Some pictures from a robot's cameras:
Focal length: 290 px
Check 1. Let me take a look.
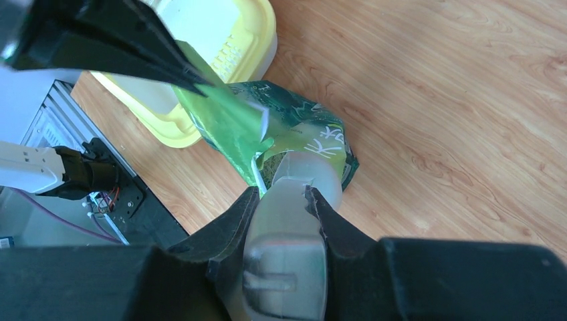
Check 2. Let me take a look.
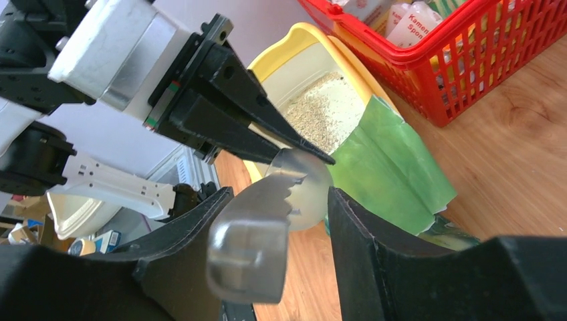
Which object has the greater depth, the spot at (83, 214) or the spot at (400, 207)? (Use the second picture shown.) The spot at (83, 214)
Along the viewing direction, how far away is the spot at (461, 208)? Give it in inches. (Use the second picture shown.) Approximately 16.4 in
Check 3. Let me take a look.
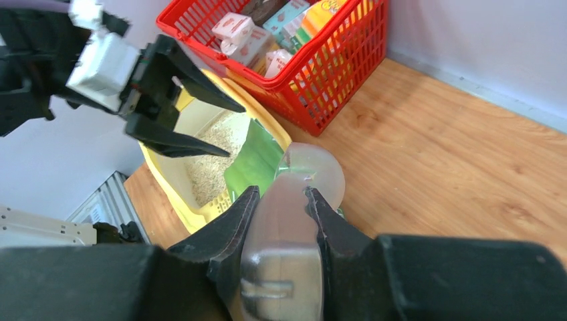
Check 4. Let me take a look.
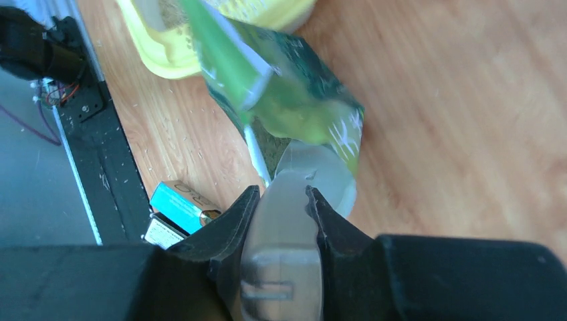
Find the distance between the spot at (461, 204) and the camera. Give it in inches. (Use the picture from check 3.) Approximately 18.6 in
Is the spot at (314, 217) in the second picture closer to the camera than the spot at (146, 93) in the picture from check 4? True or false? True
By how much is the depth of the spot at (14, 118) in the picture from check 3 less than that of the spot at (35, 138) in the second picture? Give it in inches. 4.0 in
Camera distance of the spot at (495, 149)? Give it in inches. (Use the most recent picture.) Approximately 14.0 in
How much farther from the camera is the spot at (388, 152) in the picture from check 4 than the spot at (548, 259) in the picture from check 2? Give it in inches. 14.1 in
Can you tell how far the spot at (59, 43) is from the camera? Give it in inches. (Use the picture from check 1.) Approximately 5.4 in
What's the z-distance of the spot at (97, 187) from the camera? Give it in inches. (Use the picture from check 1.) Approximately 22.1 in
